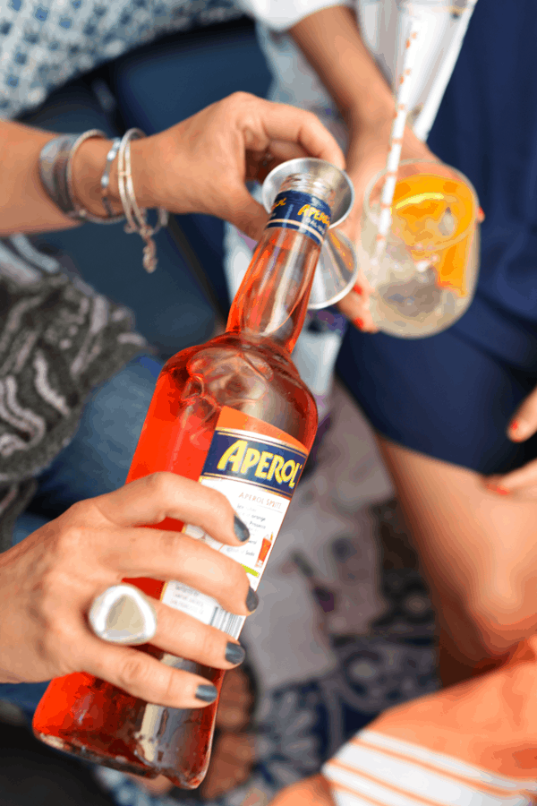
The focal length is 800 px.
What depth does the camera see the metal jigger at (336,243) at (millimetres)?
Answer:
429 millimetres or so.
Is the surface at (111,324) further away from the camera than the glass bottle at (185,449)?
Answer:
Yes
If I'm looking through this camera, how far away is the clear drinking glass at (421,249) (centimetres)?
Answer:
Looks like 41.3 centimetres.
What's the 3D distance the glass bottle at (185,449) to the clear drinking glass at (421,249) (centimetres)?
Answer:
~15.9 centimetres
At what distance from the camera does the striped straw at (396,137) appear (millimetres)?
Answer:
It's about 414 millimetres away.
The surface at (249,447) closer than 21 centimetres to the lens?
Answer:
No
